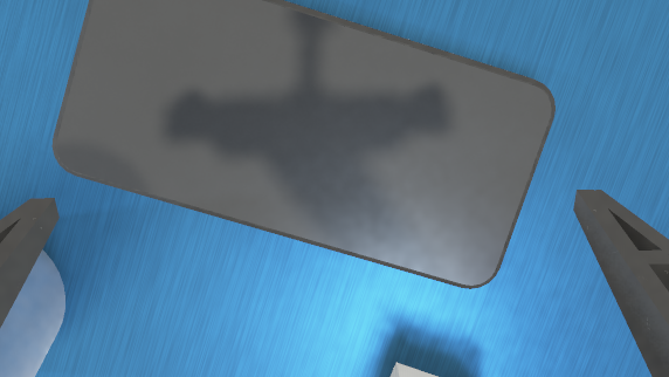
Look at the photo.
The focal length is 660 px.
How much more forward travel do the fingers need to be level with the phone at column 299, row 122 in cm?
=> 8.0
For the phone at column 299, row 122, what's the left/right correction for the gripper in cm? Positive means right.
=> -0.7
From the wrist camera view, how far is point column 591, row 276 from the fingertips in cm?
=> 14.6
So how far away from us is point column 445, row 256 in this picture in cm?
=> 22.3
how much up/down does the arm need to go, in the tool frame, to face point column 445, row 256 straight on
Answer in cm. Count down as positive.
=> +6.9
